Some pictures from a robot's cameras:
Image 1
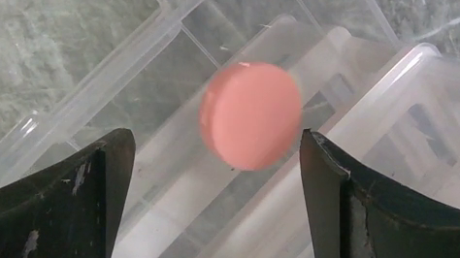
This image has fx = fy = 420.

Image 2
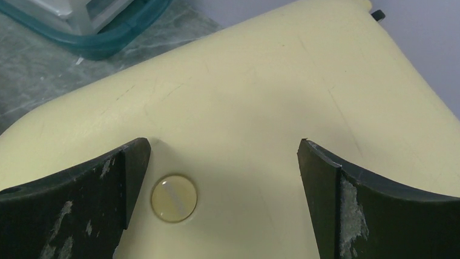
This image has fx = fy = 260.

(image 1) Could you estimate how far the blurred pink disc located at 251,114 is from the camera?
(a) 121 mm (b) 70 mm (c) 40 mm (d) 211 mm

(d) 211 mm

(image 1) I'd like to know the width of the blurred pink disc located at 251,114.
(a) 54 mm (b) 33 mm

(a) 54 mm

